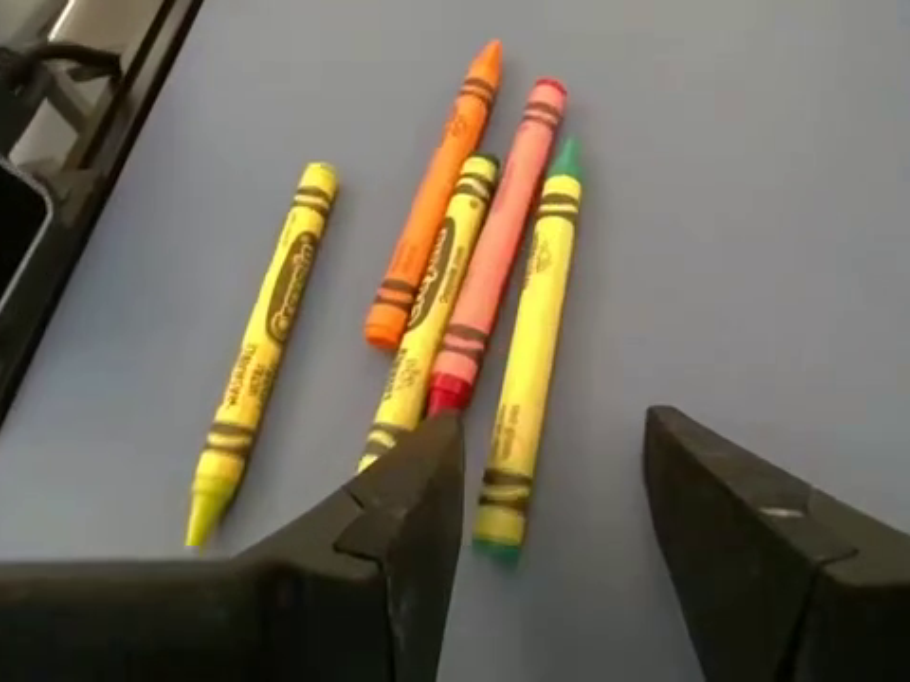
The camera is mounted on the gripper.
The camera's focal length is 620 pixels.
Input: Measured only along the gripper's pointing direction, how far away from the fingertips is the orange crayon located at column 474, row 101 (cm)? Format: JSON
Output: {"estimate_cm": 6.6}
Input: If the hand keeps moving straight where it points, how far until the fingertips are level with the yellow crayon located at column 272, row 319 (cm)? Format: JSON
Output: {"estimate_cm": 3.2}
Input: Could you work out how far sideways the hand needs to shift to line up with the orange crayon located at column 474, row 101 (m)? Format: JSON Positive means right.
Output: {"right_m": -0.017}
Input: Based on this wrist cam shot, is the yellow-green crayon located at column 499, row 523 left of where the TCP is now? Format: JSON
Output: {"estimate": true}
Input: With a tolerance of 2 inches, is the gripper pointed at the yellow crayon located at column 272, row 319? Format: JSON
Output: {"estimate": false}
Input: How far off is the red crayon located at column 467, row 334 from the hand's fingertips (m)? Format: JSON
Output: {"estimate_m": 0.028}
